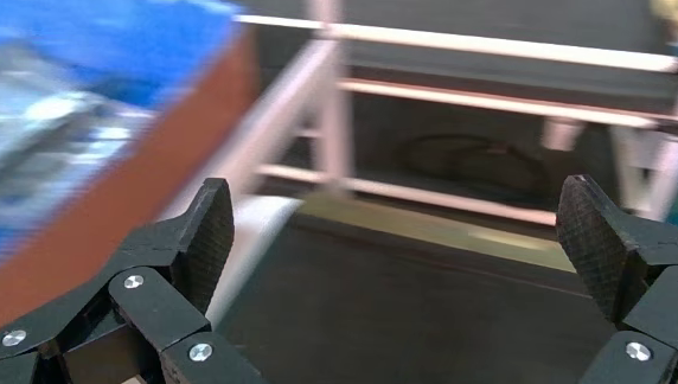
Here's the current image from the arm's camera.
- Locate the box and estimate the distance from the camera (cm). It may not be in the frame, in which case answer 'NOT_FOUND'.
- column 40, row 267, 23.7 cm
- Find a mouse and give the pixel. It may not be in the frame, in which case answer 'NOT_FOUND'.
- NOT_FOUND
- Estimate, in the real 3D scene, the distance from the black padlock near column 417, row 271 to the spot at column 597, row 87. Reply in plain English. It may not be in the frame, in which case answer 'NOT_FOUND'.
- NOT_FOUND
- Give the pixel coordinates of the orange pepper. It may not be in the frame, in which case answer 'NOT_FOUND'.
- NOT_FOUND
